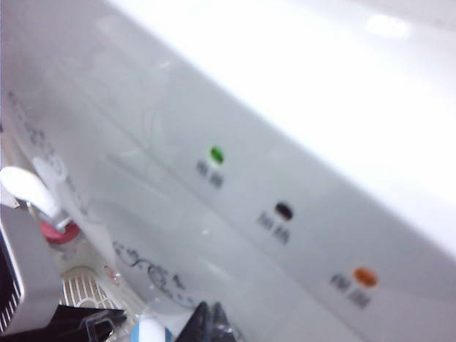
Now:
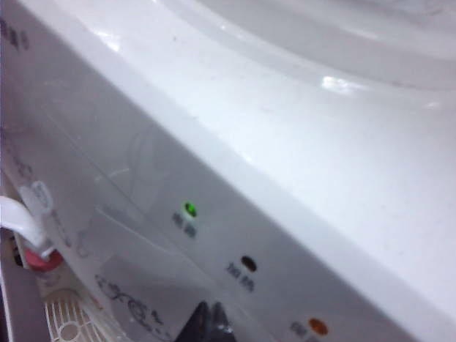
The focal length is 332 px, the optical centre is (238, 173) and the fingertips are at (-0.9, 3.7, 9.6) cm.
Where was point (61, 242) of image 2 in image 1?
[76, 211]
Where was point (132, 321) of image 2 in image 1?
[152, 289]
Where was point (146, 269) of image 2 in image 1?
[166, 230]
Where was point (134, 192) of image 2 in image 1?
[154, 145]
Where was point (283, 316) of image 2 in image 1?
[322, 270]
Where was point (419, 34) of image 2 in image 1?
out of view
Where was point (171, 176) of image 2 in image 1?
[195, 117]
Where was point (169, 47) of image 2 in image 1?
out of view
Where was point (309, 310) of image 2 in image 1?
[355, 257]
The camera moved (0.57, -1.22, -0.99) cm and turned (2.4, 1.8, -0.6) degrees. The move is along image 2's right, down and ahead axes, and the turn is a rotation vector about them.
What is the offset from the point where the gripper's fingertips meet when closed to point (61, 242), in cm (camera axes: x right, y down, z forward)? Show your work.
Match in image 1: (76, 211)
Lens distortion: small
Without the rotation = (76, 211) rotated by (-2.4, -1.8, 0.6) degrees = (61, 224)
Disparity in y = 224 - 242 = -18 px
Pixels from centre = 224 - 173 = 51 px
Depth = (focal length × move down - pixels from centre × move ahead) / disparity = (332 × (-1.22) - 51 × (-0.99)) / (-18) = (-405.04 - (-50.49)) / (-18) = -354.55 / (-18) = 19.7 cm
Right of the camera = (x - centre x) × depth / focal length = (61 - 238) × 19.7 / 332 = -10.5 cm
Down from the camera = (y - centre y) × depth / focal length = (242 - 173) × 19.7 / 332 = 4.1 cm
Offset = (right, down, depth) - fingertips = (-10.5, 4.1, 19.7) - (-0.9, 3.7, 9.6) = (-9.6, 0.4, 10.1) cm
Between the fingers? no
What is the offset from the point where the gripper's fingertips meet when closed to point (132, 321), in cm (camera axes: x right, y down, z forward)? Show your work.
Match in image 1: (152, 289)
Lens distortion: small
Without the rotation = (152, 289) rotated by (-2.4, -1.8, 0.6) degrees = (138, 305)
Disparity in y = 305 - 321 = -16 px
Pixels from centre = 305 - 173 = 132 px
Depth = (focal length × move down - pixels from centre × move ahead) / disparity = (332 × (-1.22) - 132 × (-0.99)) / (-16) = (-405.04 - (-130.68)) / (-16) = -274.36 / (-16) = 17.1 cm
Right of the camera = (x - centre x) × depth / focal length = (132 - 238) × 17.1 / 332 = -5.5 cm
Down from the camera = (y - centre y) × depth / focal length = (321 - 173) × 17.1 / 332 = 7.6 cm
Offset = (right, down, depth) - fingertips = (-5.5, 7.6, 17.1) - (-0.9, 3.7, 9.6) = (-4.6, 3.9, 7.5) cm
Between the fingers? no
